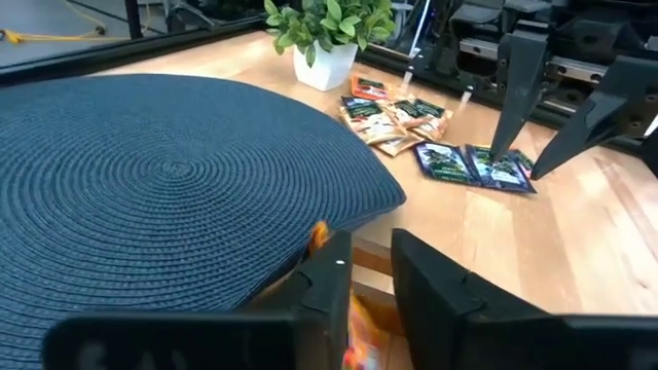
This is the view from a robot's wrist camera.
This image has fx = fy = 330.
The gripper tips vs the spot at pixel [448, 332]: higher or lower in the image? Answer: Higher.
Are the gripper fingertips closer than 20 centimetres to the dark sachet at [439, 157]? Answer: Nope.
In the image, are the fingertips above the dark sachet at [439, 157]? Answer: Nope.
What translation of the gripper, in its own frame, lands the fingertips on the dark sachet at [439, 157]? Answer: Right by 11.2 centimetres / down by 4.2 centimetres / forward by 27.4 centimetres.
